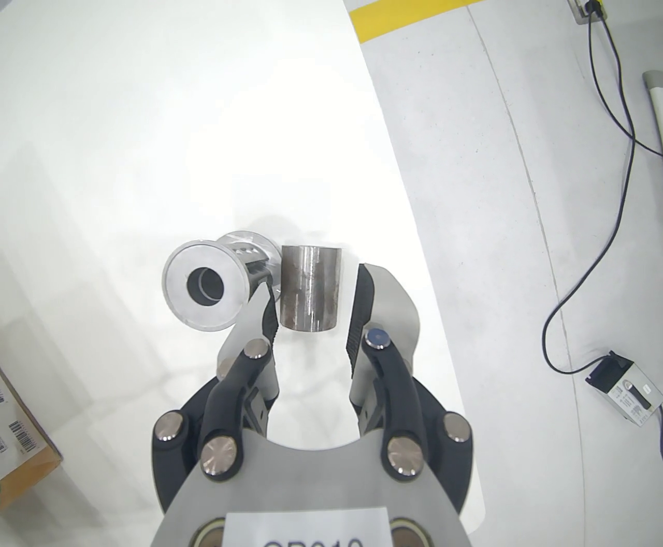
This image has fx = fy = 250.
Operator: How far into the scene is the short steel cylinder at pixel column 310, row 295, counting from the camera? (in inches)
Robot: The depth is 5.7 inches.
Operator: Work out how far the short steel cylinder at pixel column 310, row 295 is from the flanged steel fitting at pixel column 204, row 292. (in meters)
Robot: approx 0.057 meters
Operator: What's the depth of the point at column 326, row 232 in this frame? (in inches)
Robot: It's 6.8 inches away.
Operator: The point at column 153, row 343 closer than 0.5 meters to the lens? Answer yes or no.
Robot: yes
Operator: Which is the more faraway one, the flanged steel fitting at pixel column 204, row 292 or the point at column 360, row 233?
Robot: The point at column 360, row 233 is deeper.
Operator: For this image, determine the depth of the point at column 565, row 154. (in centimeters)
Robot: Its depth is about 59.7 centimeters.
